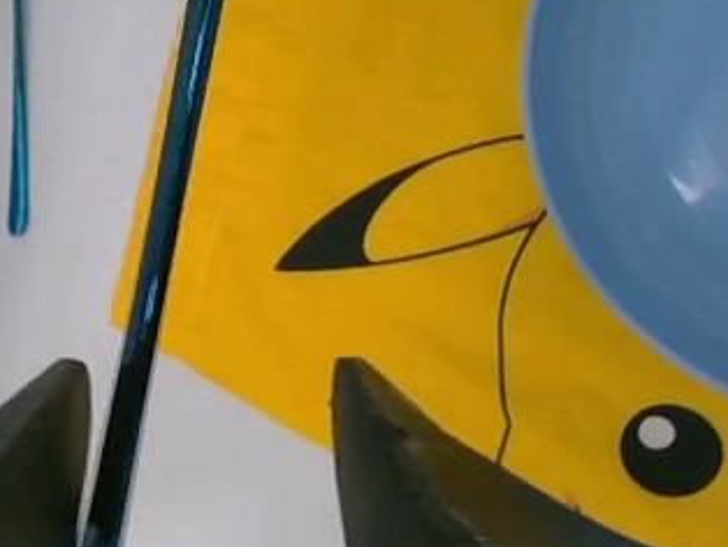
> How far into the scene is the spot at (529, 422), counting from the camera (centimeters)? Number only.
32.0
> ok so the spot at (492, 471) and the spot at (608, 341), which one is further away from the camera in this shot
spot at (608, 341)
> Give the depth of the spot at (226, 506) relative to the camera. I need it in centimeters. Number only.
37.9
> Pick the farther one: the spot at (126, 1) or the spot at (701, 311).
spot at (126, 1)
